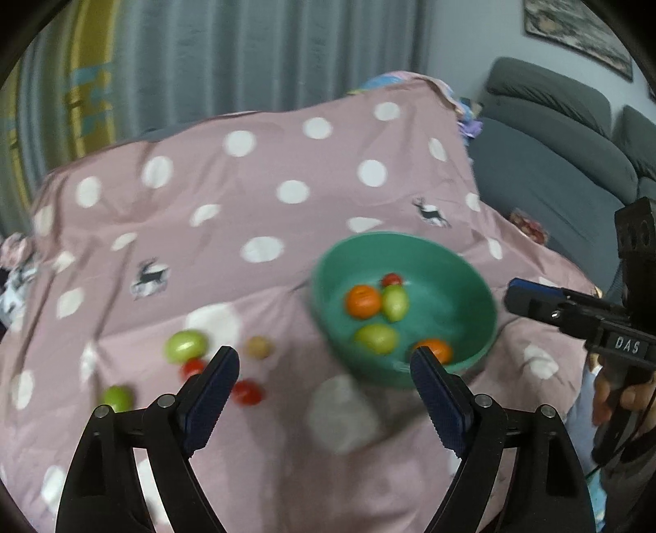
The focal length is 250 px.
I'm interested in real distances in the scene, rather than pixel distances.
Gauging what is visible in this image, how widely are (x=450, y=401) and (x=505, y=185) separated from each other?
0.750 m

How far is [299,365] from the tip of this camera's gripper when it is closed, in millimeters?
127

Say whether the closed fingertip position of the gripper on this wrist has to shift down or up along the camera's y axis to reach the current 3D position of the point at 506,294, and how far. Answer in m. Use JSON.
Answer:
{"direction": "up", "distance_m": 0.025}

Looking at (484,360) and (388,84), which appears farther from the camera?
(388,84)

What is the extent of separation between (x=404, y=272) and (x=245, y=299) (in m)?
0.220

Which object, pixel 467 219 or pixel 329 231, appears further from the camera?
pixel 467 219

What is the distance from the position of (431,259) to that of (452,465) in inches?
10.22

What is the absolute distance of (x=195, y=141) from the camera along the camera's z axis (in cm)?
45.5

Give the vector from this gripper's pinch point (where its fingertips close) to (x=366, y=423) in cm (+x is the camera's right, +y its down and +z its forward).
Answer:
(3.5, 8.7, 5.8)

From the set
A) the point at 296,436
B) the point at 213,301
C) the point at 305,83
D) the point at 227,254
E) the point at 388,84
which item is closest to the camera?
the point at 296,436

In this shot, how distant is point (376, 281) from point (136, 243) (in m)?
0.470

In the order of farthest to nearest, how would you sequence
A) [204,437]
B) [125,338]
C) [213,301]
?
[213,301] → [125,338] → [204,437]

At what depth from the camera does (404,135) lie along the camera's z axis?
54.9 centimetres

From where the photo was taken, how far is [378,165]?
22.58 inches

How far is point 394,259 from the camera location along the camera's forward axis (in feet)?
1.131

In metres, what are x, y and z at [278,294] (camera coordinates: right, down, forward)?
(-0.057, 0.017, 0.300)

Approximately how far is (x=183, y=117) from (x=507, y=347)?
1.117 metres

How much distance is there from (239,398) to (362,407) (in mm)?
114

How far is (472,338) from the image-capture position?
0.253 m

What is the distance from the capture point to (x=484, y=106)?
699 millimetres

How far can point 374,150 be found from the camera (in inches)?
22.45

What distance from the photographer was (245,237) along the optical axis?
1.411 feet

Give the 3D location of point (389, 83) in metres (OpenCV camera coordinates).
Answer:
(0.183, -0.563, 0.545)

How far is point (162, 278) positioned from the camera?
342 mm

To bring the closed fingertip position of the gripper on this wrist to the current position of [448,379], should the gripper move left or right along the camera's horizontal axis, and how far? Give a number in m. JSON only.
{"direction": "right", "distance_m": 0.045}

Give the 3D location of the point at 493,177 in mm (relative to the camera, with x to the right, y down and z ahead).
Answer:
(493, -303, 581)

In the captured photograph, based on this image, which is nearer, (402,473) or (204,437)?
(204,437)
